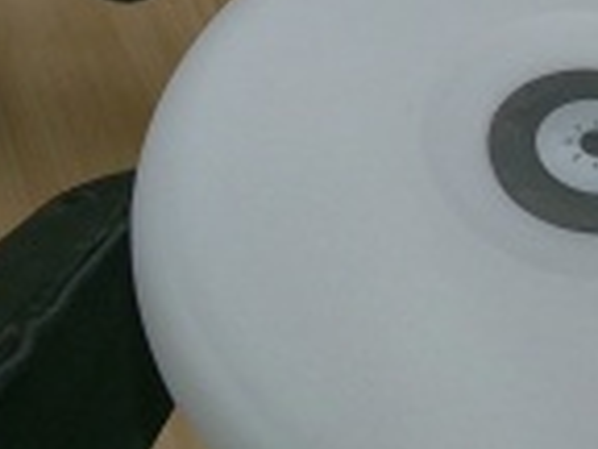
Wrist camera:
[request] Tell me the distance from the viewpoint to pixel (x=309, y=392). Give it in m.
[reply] 0.065
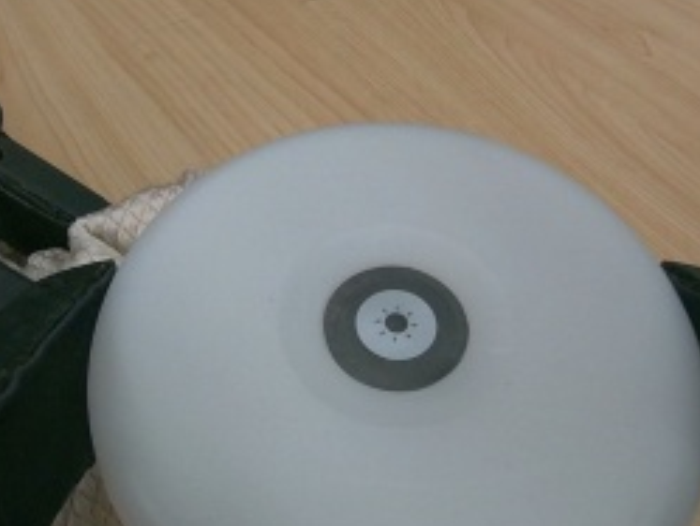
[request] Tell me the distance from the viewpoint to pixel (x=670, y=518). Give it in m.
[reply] 0.067
